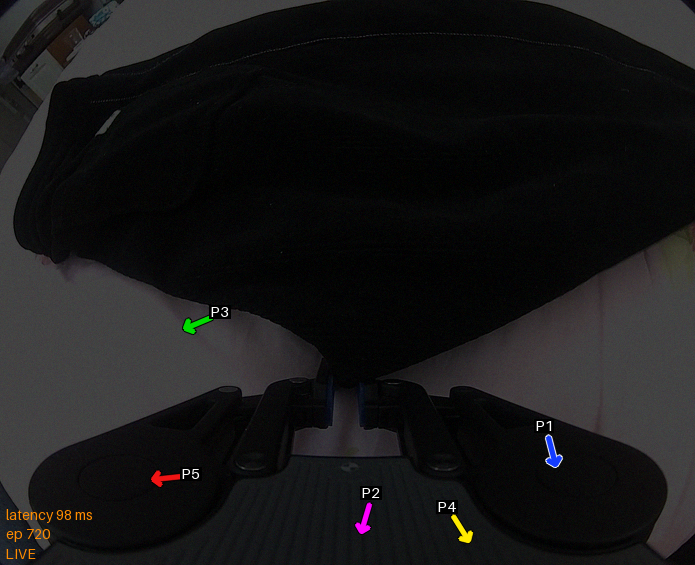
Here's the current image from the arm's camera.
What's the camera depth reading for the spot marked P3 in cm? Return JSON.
{"result_cm": 14.7}
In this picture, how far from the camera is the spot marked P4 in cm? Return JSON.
{"result_cm": 3.8}
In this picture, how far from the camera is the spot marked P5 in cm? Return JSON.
{"result_cm": 4.8}
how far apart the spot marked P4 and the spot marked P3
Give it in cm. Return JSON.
{"result_cm": 15.0}
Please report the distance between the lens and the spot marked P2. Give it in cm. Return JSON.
{"result_cm": 4.2}
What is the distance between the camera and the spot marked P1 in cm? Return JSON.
{"result_cm": 5.0}
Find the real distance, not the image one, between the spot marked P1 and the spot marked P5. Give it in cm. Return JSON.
{"result_cm": 8.4}
